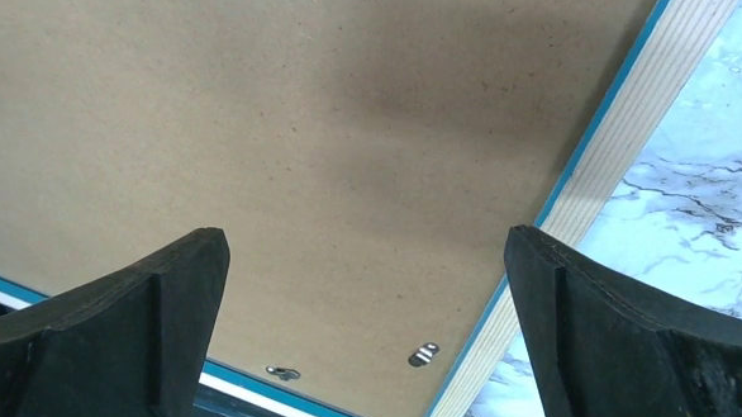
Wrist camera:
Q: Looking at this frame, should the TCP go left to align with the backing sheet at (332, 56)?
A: yes
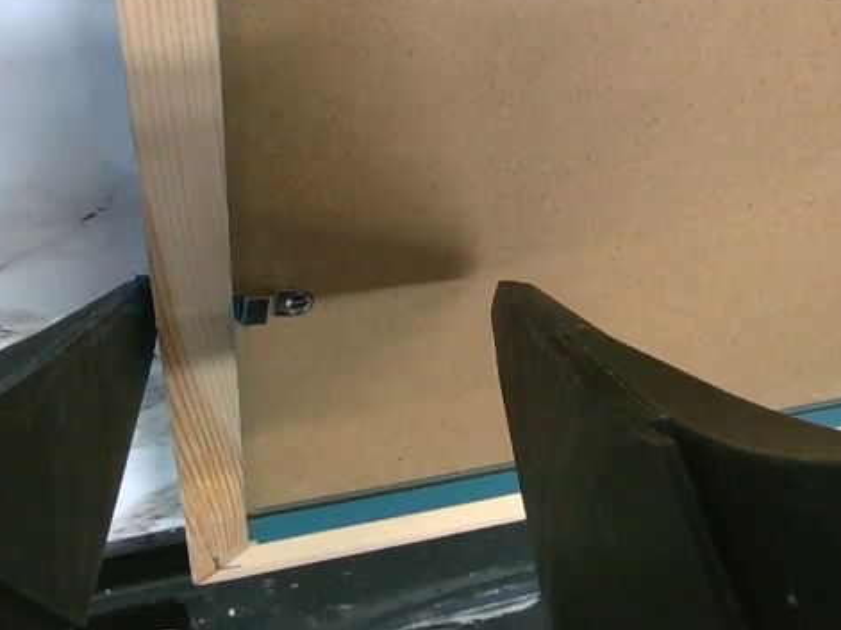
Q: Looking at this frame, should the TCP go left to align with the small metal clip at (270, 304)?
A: yes
